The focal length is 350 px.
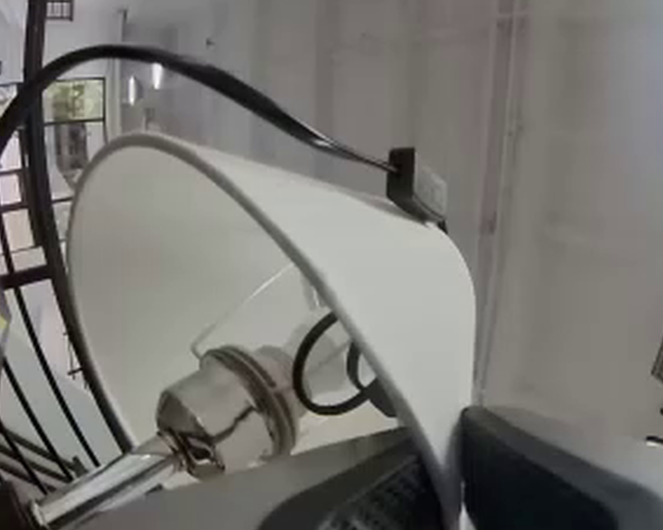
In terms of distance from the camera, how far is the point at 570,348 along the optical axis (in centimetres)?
213.1

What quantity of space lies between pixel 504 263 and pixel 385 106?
173.2 centimetres

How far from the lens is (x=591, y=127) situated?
1638 mm

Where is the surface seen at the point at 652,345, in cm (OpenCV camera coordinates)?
(201.4, 57.6, 164.3)

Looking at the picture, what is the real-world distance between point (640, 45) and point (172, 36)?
21.644 feet

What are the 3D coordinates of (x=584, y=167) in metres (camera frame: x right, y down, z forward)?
(1.526, -0.605, 1.742)

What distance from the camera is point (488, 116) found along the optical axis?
214.3 cm

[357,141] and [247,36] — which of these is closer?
[357,141]

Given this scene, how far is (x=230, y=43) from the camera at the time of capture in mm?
4672

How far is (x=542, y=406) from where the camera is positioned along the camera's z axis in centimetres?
244.3

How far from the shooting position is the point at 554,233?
79.56 inches

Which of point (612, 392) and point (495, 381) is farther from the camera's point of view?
point (495, 381)

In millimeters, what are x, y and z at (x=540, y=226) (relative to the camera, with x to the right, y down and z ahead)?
(1395, -258, 2090)

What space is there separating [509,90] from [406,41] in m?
1.091

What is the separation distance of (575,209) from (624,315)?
0.790 m

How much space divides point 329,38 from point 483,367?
3.514 m

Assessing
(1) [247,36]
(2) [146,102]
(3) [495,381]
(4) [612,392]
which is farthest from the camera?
(2) [146,102]

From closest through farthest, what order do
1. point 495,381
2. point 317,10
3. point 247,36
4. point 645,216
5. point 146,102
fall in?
point 645,216 < point 495,381 < point 317,10 < point 247,36 < point 146,102

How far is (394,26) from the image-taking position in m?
2.630

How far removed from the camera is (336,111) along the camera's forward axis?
11.366ft

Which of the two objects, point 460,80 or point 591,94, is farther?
point 460,80

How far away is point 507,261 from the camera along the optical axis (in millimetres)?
2327

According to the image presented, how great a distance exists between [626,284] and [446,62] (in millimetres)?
2082
